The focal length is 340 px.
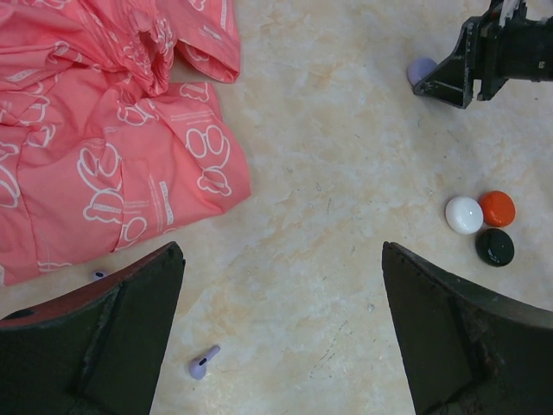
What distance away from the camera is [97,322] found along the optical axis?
82 mm

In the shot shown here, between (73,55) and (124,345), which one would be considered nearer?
(124,345)

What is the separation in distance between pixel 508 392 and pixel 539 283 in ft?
1.605

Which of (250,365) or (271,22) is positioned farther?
(271,22)

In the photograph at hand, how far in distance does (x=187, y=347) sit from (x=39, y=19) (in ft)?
0.951

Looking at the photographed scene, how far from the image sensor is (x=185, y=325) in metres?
0.313

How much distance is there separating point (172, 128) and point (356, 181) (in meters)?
0.223

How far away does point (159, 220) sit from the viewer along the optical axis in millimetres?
285

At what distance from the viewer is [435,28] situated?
1.701ft

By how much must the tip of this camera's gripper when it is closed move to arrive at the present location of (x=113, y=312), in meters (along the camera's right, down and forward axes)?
(-0.046, 0.009, -0.060)

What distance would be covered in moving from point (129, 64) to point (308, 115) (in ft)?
0.669

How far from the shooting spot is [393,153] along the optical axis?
1.420ft

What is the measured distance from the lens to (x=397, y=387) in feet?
1.168

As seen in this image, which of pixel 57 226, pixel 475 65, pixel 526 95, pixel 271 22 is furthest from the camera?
pixel 526 95

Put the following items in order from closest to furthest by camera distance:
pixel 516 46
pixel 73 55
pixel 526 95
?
pixel 73 55
pixel 516 46
pixel 526 95

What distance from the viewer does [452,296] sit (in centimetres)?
8.7

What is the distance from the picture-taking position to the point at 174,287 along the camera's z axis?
0.139 meters

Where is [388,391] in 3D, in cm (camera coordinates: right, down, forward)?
(11.3, 19.3, 35.2)

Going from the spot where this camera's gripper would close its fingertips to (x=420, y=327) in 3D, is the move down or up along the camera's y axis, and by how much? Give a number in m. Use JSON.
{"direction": "down", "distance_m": 0.019}

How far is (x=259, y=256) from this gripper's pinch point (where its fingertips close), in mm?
205

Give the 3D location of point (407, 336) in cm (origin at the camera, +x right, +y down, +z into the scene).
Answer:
(4.5, 4.6, 11.9)

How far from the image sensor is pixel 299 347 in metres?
0.338

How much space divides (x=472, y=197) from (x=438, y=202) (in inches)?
2.29

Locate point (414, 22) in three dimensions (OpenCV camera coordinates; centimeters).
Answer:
(20.3, -28.3, 50.8)

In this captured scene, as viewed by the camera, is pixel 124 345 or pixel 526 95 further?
pixel 526 95

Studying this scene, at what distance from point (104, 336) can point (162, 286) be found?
4.1cm

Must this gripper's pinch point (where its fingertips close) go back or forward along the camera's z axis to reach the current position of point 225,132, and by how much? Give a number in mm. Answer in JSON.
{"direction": "forward", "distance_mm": 147}
